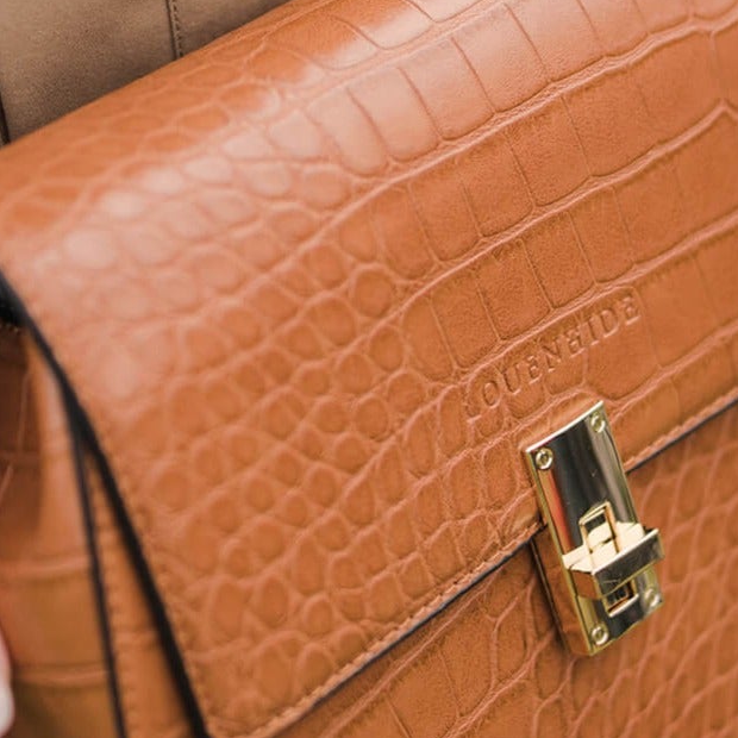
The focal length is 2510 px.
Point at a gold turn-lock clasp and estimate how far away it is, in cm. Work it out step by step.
Position in the image: (592, 535)
Opposite edges: (571, 421), (610, 644)
Apparent size = sqrt((610 - 571)**2 + (644 - 421)**2) = 226 px
Actual size ~ 4.4 cm
Depth = focal length * actual size / apparent size = 2510 * 4.4 / 226 = 48.9 cm
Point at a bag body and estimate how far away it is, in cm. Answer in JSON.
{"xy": [400, 408], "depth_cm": 46.8}
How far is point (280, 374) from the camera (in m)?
0.452
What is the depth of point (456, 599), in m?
0.474
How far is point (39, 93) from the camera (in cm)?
49.1
